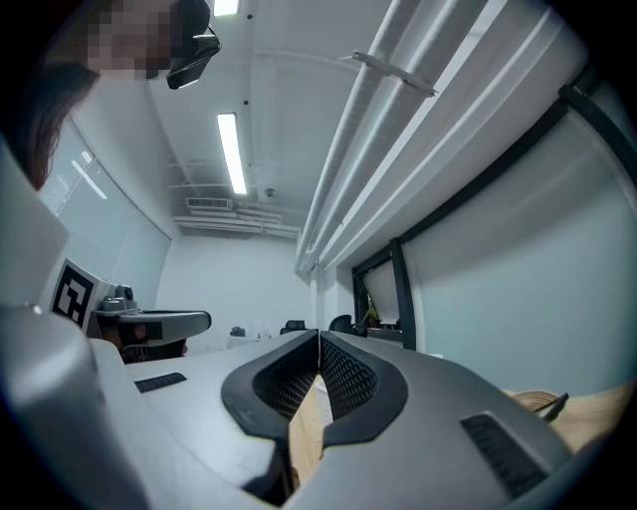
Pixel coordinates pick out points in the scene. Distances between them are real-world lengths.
Length of the straight line joining the spot at pixel (359,199) and the spot at pixel (215,209)? 2.70 m
If you stretched a string from the spot at pixel (391,168) straight to the spot at pixel (212,285), how long would it be? 3.25 m
For this image, determine the depth of the spot at pixel (194,214). 2.47 m
distance camera the spot at pixel (215,209) 2.49 m
